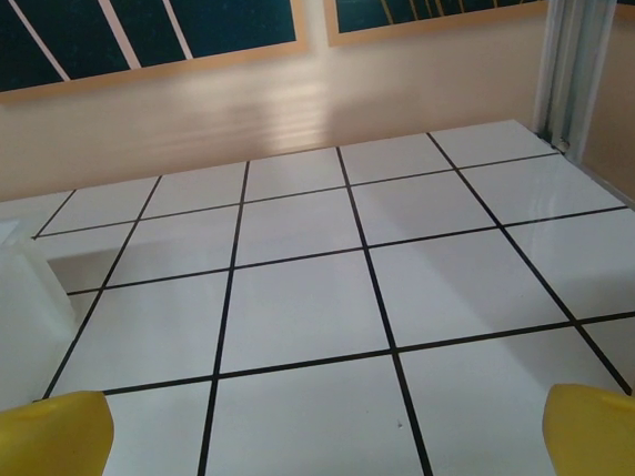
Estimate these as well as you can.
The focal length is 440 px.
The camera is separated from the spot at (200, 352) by 0.258 meters.
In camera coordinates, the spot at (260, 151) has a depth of 0.497 meters.
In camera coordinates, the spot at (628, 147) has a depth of 0.403 meters.
